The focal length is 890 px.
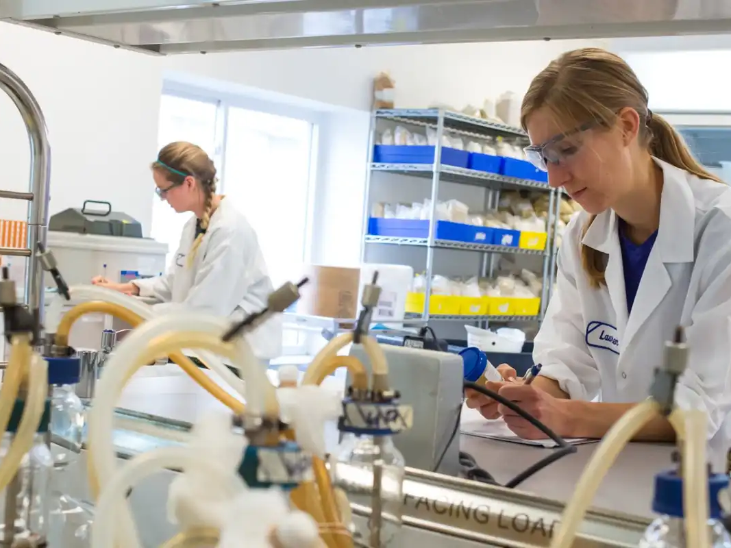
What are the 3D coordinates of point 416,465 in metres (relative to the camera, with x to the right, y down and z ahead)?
(0.06, 0.23, 1.09)

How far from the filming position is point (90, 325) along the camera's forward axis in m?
3.41

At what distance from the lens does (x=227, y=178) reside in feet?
17.4

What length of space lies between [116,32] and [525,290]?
4779 mm

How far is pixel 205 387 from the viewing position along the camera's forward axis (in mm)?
959

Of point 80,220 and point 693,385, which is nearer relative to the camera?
point 693,385

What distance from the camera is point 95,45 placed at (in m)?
4.16

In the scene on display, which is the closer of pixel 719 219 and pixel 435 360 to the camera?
pixel 435 360

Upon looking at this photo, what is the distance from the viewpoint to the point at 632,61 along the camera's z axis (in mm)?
5628

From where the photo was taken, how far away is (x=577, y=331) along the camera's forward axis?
1.86 meters

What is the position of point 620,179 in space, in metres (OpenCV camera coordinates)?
(0.45, -0.17, 1.57)

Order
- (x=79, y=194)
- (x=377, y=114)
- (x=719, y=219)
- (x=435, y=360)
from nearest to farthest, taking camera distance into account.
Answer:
(x=435, y=360) < (x=719, y=219) < (x=79, y=194) < (x=377, y=114)

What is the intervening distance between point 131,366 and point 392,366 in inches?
18.4

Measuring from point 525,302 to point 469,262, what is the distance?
485 mm

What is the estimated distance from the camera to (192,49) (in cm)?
175

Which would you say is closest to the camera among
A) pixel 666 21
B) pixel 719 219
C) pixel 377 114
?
pixel 666 21

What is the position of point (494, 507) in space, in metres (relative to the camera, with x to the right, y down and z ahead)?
(0.14, 0.26, 0.97)

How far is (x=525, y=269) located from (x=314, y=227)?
5.23ft

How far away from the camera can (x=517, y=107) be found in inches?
244

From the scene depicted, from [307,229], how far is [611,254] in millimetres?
4255

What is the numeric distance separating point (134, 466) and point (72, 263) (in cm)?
300

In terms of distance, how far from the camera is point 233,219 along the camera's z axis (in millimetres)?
3486

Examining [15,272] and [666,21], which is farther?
[15,272]
